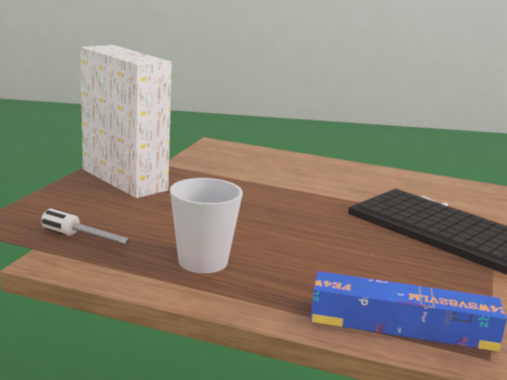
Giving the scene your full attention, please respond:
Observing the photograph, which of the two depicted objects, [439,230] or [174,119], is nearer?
[439,230]

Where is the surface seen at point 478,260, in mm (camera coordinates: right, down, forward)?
(295, 93, 868)

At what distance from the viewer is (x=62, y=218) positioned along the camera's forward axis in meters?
0.853

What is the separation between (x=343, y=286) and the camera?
705mm

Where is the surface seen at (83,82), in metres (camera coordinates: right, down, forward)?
(-0.267, -0.169, 1.045)

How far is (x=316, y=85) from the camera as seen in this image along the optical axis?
4234 mm

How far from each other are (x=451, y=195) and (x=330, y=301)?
1.634 ft

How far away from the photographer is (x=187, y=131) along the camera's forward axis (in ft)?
12.620

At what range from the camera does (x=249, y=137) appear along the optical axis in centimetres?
383.0

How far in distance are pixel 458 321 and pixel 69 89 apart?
3902 millimetres

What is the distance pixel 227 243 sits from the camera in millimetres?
792

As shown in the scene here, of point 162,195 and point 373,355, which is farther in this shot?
point 162,195

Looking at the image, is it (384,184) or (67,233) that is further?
(384,184)

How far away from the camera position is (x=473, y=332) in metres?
0.678

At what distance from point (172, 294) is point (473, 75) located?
3.866m

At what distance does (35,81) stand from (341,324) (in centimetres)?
390.9

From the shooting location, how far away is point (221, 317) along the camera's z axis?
2.315ft

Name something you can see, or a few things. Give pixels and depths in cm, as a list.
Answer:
- cup (204, 222): 76.0 cm
- box (409, 310): 68.3 cm
